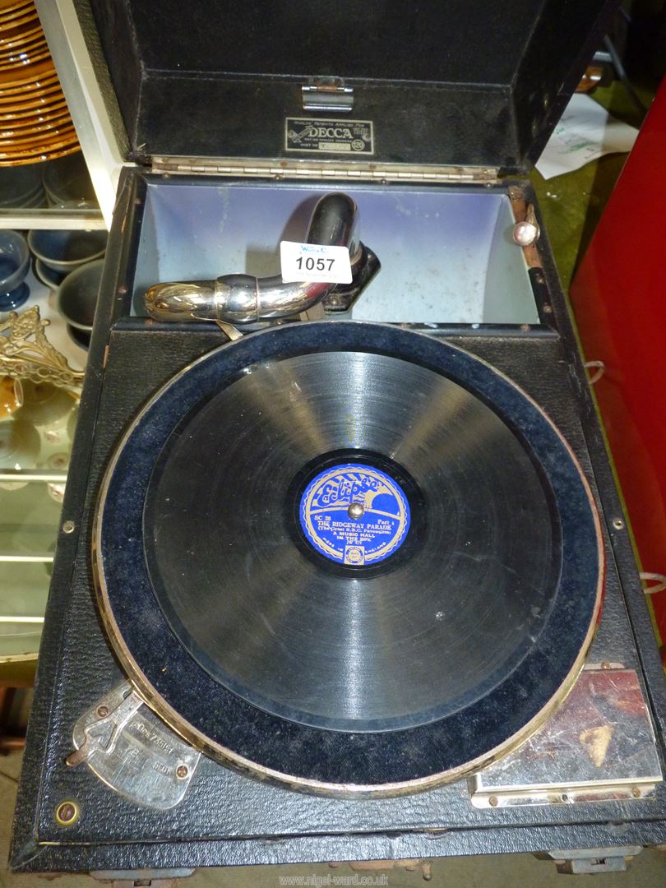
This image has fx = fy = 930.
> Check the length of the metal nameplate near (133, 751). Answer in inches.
2.2in
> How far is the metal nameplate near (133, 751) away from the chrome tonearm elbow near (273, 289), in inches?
9.7in
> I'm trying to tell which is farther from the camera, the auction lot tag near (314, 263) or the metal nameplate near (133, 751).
the auction lot tag
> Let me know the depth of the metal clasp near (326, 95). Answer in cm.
61.0cm
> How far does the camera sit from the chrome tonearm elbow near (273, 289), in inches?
19.9in
